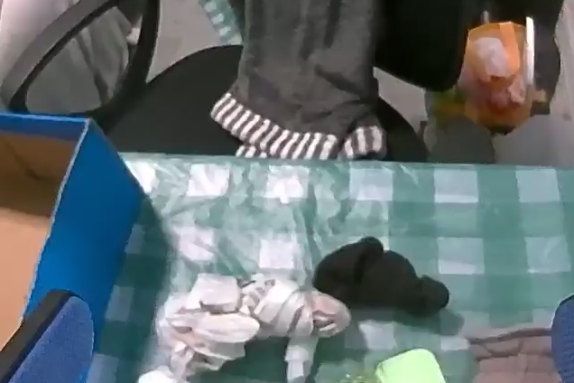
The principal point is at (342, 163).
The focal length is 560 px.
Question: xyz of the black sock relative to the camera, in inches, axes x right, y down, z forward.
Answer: (1.7, 3.7, 15.1)

